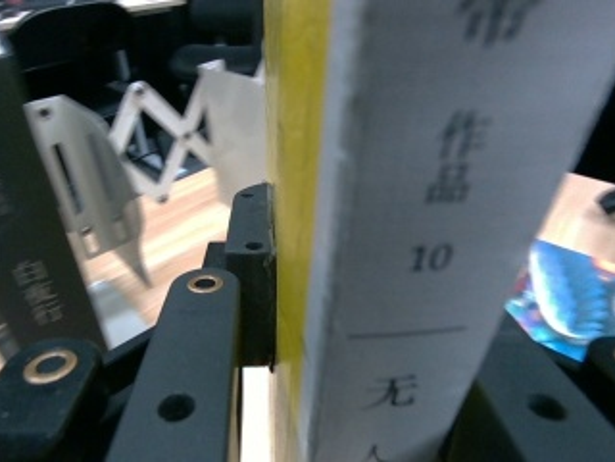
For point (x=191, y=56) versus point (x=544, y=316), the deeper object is point (x=191, y=56).
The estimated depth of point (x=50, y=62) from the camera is 1.36 m.
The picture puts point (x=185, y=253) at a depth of 0.39 m.
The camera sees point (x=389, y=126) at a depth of 0.04 m.
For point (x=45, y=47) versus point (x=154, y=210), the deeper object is point (x=45, y=47).
